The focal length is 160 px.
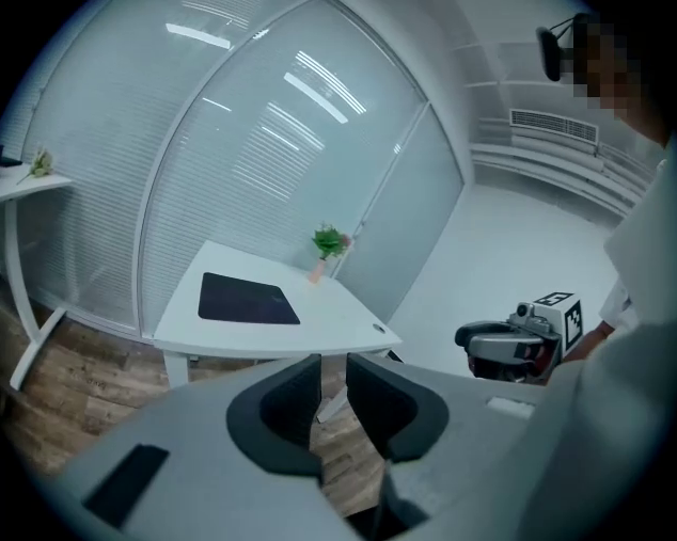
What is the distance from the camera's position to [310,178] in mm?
784

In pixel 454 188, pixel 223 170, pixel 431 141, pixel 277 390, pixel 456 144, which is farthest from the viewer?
pixel 454 188

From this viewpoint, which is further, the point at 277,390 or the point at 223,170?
the point at 223,170

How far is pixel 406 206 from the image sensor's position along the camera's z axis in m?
1.242

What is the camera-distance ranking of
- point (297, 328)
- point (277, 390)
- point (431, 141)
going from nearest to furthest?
point (277, 390) → point (297, 328) → point (431, 141)

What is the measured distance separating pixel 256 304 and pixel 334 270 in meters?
0.724

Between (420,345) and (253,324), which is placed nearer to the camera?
(253,324)

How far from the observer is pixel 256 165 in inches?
24.79

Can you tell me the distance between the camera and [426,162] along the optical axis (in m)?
1.162

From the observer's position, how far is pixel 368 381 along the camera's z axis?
0.079 metres

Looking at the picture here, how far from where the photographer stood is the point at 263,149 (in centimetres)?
61.0

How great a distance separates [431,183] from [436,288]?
3.709ft

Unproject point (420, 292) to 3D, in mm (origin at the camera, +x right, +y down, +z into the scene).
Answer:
(962, 265, 1770)

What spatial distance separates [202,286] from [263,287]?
20.6 centimetres

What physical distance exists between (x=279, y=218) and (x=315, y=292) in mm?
432

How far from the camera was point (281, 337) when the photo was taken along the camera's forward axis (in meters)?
0.368

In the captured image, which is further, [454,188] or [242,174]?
[454,188]

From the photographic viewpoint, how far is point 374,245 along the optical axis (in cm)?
123.3

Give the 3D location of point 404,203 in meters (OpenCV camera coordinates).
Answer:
(0.539, -0.554, 1.214)

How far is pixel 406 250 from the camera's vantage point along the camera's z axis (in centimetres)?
148.1

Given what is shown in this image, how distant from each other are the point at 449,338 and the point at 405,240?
1.176 metres

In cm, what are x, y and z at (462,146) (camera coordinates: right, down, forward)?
(144.2, -144.1, 131.0)

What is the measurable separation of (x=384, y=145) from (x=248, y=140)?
0.840 metres
